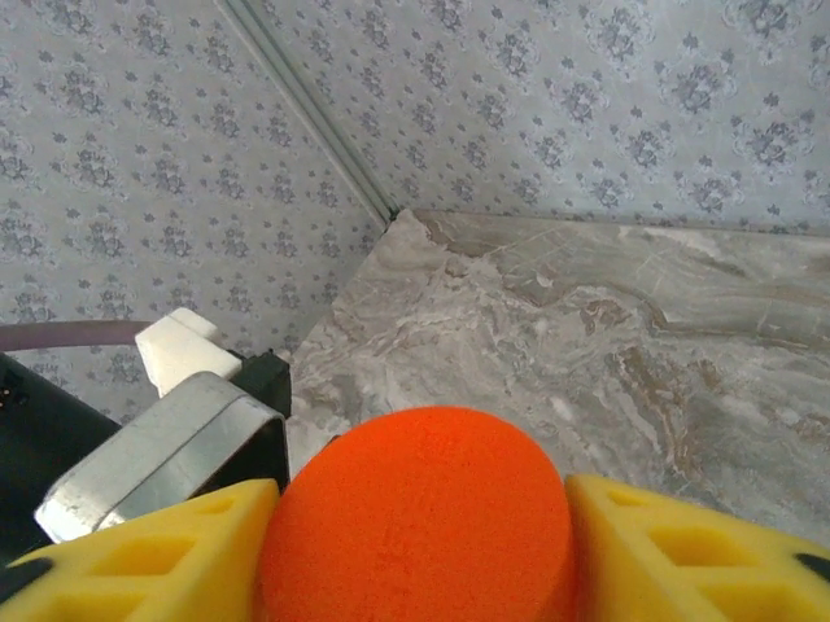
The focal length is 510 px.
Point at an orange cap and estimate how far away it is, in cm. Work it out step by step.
Location: (428, 517)
Edges: (275, 514), (568, 514)
Size in the image = 568 - 275 = 293 px
True size: about 4.6 cm
Depth = focal length * true size / size in the image = 510 * 4.6 / 293 = 8.0 cm
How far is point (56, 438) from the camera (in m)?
0.160
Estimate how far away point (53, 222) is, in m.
0.598
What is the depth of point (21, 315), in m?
0.592
